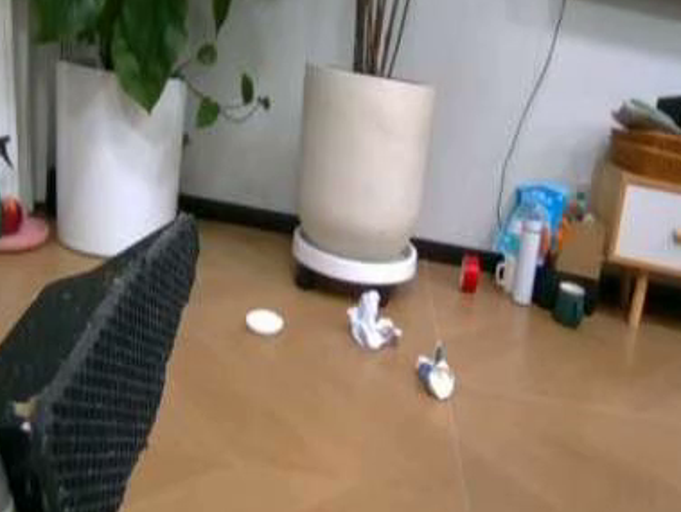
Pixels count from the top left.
Say which is more distant from the camera: the surface at [236, 324] or the surface at [498, 76].
1: the surface at [236, 324]
2: the surface at [498, 76]
=> 2
Say which is more distant from the camera: the surface at [593, 209] or the surface at [333, 365].
1: the surface at [333, 365]
2: the surface at [593, 209]
=> 2
Say which is more distant from the camera: the surface at [230, 320] or the surface at [464, 493].
1: the surface at [464, 493]
2: the surface at [230, 320]
=> 2
What's the distance from my viewpoint to the surface at [47, 202]?
1: 2.05 metres
2: 3.32 metres
=> 1
Please estimate how far the surface at [47, 202] lies from the surface at [593, 209].
1: 2.95 metres
2: 1.88 metres
=> 2
What's the straight distance from the surface at [236, 324] over to the surface at [464, 493]?
1: 1.46 metres
2: 0.70 metres
=> 2
